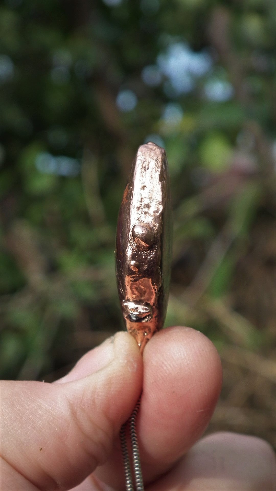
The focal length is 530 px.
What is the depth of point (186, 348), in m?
0.106
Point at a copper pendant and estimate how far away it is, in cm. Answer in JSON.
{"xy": [145, 244], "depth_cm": 9.9}
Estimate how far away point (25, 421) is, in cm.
9.7
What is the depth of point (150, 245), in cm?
10.0
